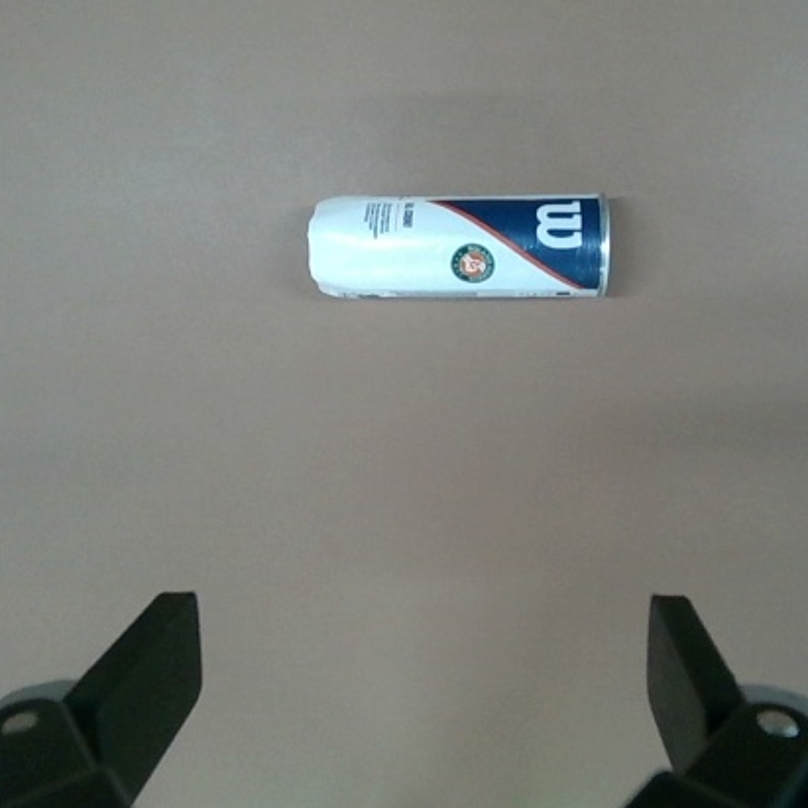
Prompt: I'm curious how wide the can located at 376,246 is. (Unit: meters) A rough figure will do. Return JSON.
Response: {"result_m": 0.07}

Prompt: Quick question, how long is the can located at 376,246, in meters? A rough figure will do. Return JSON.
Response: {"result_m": 0.21}

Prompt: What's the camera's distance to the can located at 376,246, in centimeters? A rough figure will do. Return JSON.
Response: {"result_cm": 53}

